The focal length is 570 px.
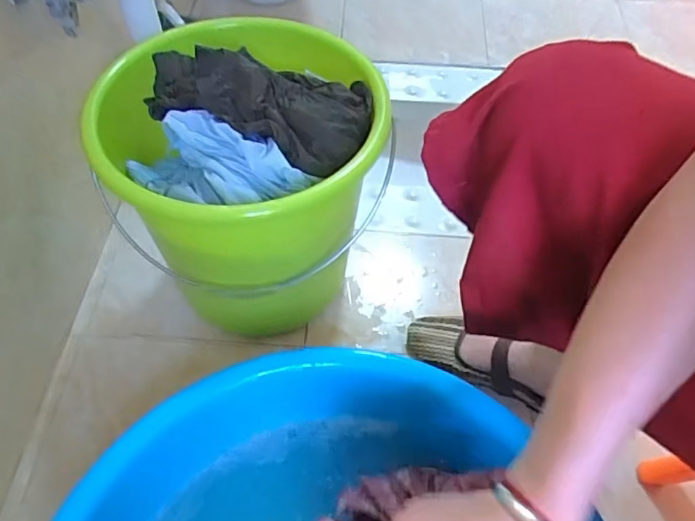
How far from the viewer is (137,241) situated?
63.2 centimetres

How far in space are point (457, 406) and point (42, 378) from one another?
48.5cm

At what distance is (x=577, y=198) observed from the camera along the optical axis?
0.383 m

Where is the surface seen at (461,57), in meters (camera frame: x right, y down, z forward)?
(0.218, -0.389, 1.088)

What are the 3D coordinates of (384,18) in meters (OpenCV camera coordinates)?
(0.079, -0.520, 1.219)

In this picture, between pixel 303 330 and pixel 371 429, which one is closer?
pixel 371 429

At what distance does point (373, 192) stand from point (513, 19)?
54.0cm

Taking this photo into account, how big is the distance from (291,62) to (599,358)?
1.680ft

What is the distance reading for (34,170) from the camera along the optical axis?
26.39 inches

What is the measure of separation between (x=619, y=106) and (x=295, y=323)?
0.499m

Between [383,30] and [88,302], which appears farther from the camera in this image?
[383,30]

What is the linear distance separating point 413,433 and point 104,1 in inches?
27.29

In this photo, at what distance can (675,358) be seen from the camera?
0.980ft

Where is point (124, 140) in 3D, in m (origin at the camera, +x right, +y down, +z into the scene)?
(-0.261, -0.141, 0.664)

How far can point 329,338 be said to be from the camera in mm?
772

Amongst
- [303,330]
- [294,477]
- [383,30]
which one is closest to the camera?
[294,477]

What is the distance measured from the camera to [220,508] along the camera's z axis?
0.578 metres

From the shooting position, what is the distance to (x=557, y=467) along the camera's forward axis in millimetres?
318

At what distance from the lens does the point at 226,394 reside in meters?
0.569

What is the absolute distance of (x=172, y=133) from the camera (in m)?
0.611

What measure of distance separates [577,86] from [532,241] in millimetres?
108

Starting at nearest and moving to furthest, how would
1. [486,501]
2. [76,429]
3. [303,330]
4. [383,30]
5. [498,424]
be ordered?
[486,501] < [498,424] < [76,429] < [303,330] < [383,30]

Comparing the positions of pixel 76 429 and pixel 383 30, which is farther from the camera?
pixel 383 30
